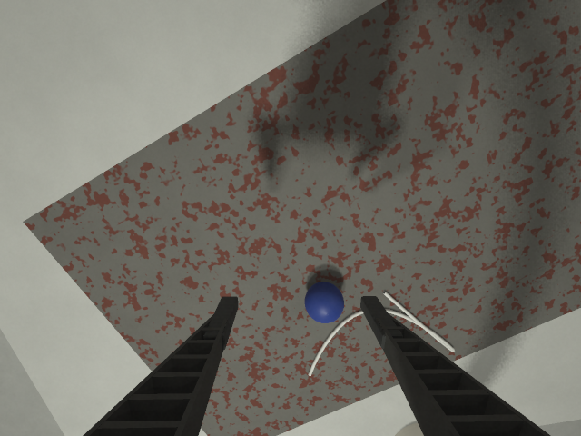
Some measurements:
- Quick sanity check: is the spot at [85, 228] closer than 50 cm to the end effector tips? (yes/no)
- yes
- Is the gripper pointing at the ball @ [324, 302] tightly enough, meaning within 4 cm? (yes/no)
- no
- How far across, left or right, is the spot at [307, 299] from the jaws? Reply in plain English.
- I'd say 1.5 cm right.
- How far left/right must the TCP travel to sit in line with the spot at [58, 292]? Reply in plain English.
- From here, 27.3 cm left.
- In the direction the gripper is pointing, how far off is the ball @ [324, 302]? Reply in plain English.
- 8.3 cm along the approach axis.
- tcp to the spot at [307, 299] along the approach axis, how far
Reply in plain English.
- 9.5 cm forward.
